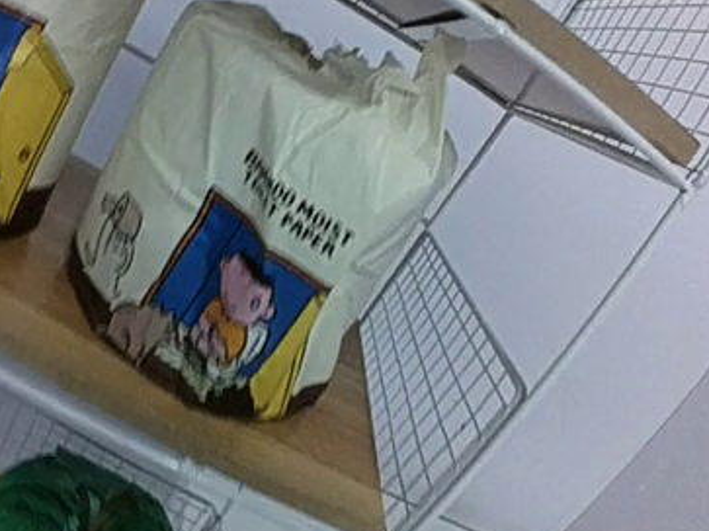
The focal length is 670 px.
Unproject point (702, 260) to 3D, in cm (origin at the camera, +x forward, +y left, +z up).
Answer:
(70.9, -40.3, 0.6)

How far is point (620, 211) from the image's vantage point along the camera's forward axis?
0.682m

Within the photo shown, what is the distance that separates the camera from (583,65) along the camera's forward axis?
0.169 meters

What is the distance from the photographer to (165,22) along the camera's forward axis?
23.24 inches

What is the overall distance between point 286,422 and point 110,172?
0.111 metres

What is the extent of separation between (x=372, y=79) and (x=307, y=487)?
0.133 meters

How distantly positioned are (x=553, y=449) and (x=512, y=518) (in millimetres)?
112

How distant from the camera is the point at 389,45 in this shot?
2.015 ft

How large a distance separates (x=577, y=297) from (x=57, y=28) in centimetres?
63.0

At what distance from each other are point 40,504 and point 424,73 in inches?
9.98

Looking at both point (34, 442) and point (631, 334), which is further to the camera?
point (631, 334)

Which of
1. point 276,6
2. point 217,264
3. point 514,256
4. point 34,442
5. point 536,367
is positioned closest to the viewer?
point 217,264

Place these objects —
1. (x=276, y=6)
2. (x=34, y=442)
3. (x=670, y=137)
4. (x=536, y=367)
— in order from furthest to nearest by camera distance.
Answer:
(x=536, y=367) → (x=276, y=6) → (x=34, y=442) → (x=670, y=137)

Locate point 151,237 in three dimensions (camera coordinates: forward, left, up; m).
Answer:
(0.209, 0.065, 0.009)

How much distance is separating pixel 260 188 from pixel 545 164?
0.525 m

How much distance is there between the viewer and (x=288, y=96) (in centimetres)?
18.5

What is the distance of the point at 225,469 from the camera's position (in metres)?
0.208

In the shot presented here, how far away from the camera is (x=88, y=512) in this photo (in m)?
0.302

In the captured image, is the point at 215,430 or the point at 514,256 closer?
the point at 215,430

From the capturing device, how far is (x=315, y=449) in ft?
0.778

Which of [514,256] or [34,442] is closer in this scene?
[34,442]

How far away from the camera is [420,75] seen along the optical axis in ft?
0.629

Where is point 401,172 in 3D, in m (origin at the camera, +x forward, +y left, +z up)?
(0.187, -0.013, 0.026)
